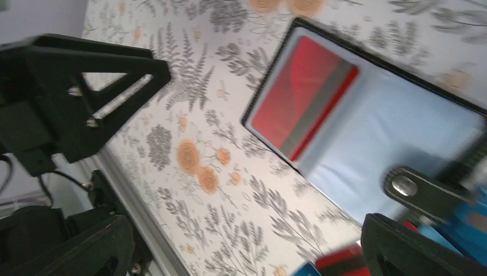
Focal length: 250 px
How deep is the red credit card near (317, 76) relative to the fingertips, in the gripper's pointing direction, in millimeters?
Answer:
116 mm.
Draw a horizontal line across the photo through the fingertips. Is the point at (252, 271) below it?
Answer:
Yes.
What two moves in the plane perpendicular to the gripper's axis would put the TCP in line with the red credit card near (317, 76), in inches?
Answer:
Right 1.9 in; up 1.4 in.
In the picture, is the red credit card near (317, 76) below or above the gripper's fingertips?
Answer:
Above.
